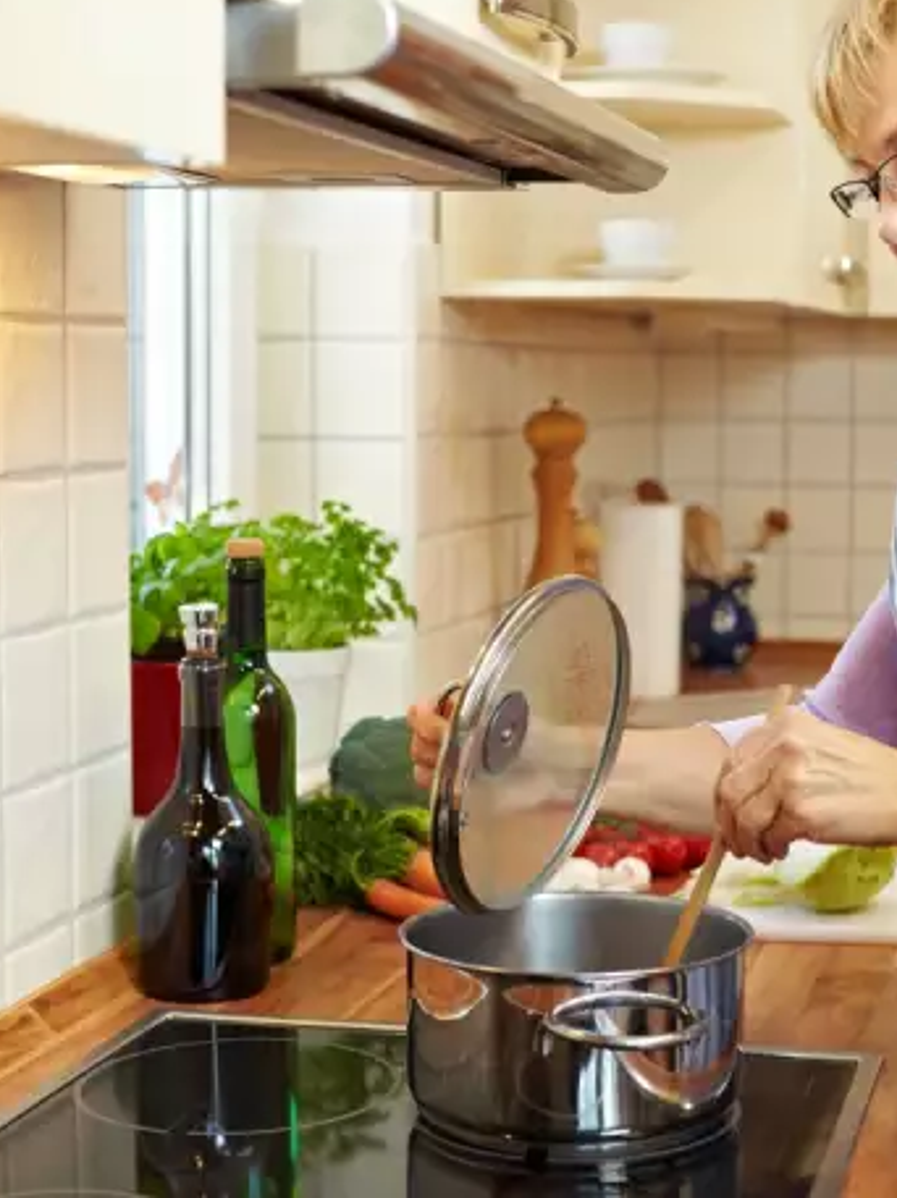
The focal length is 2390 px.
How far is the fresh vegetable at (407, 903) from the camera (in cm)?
184.9
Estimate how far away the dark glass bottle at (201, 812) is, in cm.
159.5
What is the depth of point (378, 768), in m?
2.014
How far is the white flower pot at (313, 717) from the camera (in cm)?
212.1
